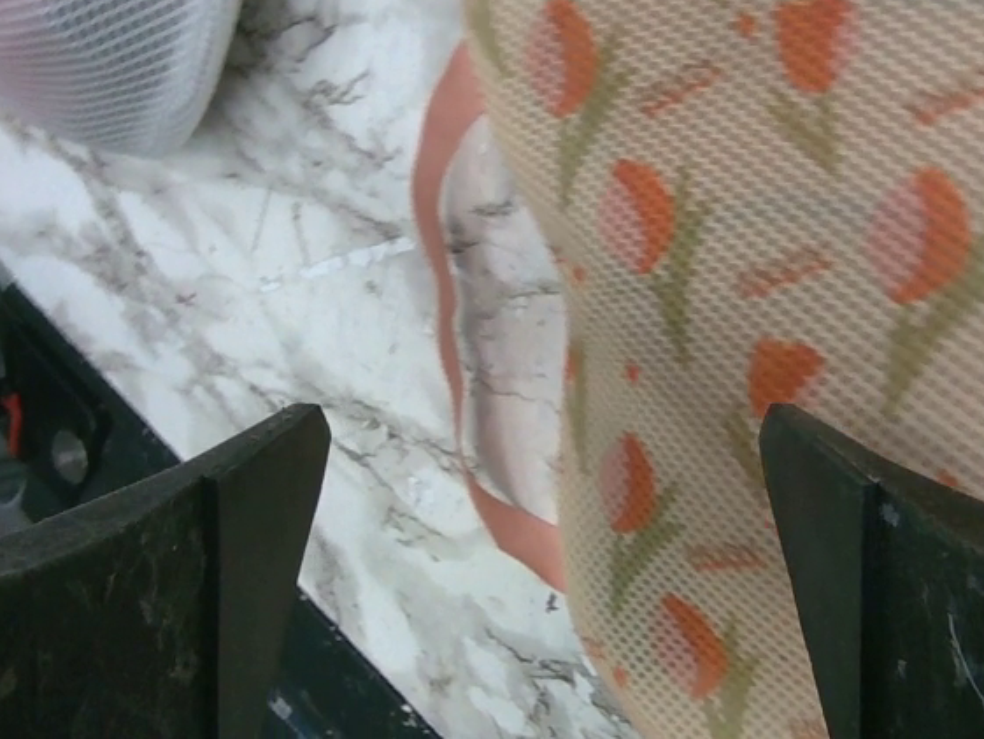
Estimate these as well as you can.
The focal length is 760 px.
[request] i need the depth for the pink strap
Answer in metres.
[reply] 0.280 m
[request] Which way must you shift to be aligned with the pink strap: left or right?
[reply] Left
